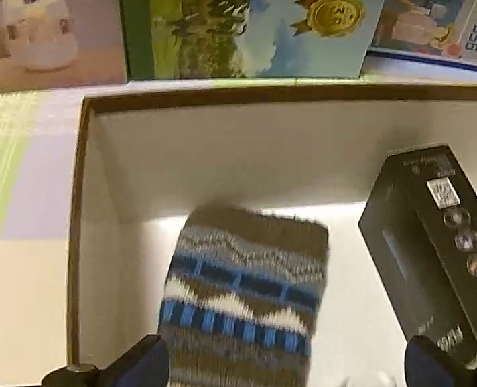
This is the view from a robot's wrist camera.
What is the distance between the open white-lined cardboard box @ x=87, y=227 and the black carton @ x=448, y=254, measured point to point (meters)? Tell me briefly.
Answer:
0.179 m
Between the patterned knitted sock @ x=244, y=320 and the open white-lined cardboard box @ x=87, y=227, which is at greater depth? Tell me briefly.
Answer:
The farther one is the patterned knitted sock.
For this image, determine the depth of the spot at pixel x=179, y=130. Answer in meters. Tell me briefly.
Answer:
The depth is 0.266 m.
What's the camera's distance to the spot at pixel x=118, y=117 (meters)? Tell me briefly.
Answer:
It's roughly 0.252 m from the lens.
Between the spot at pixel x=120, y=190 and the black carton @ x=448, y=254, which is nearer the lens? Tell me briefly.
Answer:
That's the black carton @ x=448, y=254.
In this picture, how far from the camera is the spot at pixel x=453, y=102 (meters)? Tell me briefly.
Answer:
The camera is 0.269 m from the spot at pixel x=453, y=102.
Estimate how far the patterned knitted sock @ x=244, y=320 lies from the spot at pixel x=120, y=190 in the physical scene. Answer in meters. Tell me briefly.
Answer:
The distance is about 0.110 m.
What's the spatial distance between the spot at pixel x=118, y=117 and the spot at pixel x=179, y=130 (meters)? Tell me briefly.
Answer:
Somewhere around 0.034 m.
